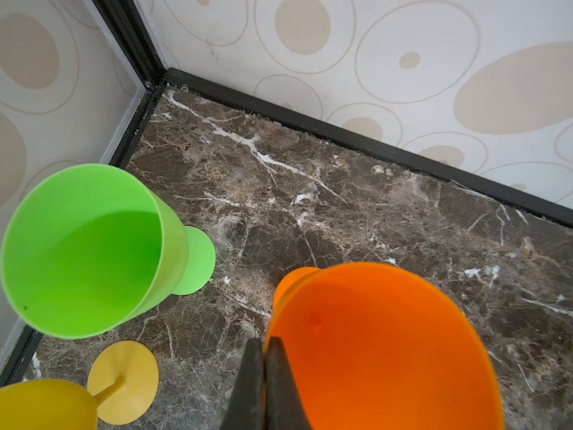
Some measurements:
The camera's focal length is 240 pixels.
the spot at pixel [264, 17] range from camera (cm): 24.8
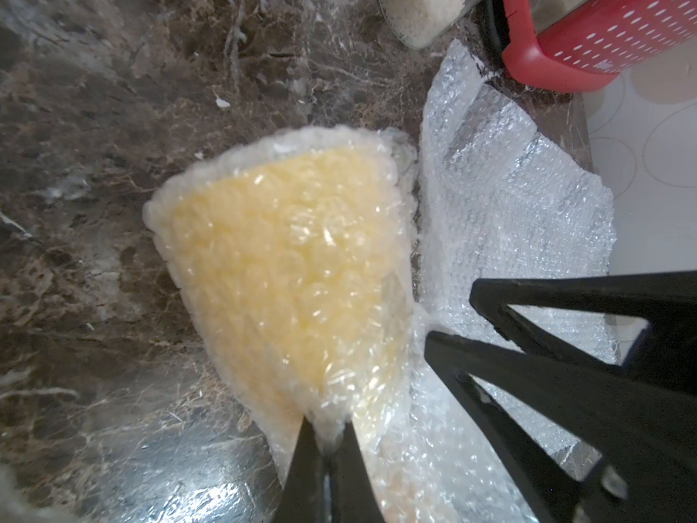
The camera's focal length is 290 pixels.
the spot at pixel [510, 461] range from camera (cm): 10.8
